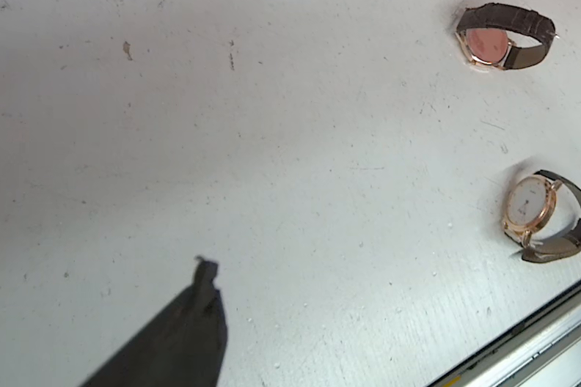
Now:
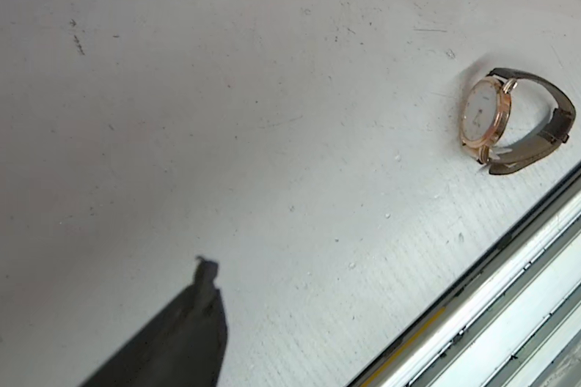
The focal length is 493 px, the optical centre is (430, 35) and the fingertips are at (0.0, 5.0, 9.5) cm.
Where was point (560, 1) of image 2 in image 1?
out of view
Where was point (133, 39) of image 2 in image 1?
[272, 68]
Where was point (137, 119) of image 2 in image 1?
[260, 133]
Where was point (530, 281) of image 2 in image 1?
[536, 371]
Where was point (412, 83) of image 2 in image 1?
[471, 164]
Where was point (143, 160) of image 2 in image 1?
[256, 169]
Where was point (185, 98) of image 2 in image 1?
[300, 127]
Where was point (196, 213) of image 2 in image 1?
[287, 227]
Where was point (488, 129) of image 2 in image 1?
[533, 219]
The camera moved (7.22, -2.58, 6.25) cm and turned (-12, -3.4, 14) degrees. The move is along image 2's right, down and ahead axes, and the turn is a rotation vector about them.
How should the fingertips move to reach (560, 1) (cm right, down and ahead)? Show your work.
Same point in image 1: out of view, so can't triangulate
Estimated depth: about 33.4 cm
Right of the camera = (x - centre x) * depth / focal length = (560 - 430) * 33.4 / 493 = 8.8 cm
Down from the camera = (y - centre y) * depth / focal length = (1 - 35) * 33.4 / 493 = -2.3 cm
From the fingertips = (right, down, depth) - fingertips = (8.8, -2.3, 33.4) - (0.0, 5.0, 9.5) = (8.8, -7.3, 23.9) cm
Would closing now pinch that exact spot? no
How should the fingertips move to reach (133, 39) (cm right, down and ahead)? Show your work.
Same point in image 1: (272, 68)
Lens distortion: small
Without the rotation = (272, 68) rotated by (12, 3.4, -14) degrees = (303, -1)
Parallax in x = 303 - 133 = 170 px
Pixels from centre = 303 - 430 = -127 px
Depth = (focal length * move right - pixels from centre * move ahead) / parallax = (493 * 7.22 - (-127) * 6.25) / 170 = (3559.46 - (-793.75)) / 170 = 4353.21 / 170 = 25.6 cm
Right of the camera = (x - centre x) * depth / focal length = (133 - 430) * 25.6 / 493 = -15.4 cm
Down from the camera = (y - centre y) * depth / focal length = (39 - 35) * 25.6 / 493 = 0.2 cm
From the fingertips = (right, down, depth) - fingertips = (-15.4, 0.2, 25.6) - (0.0, 5.0, 9.5) = (-15.4, -4.8, 16.1) cm
Would closing now pinch that exact spot? no
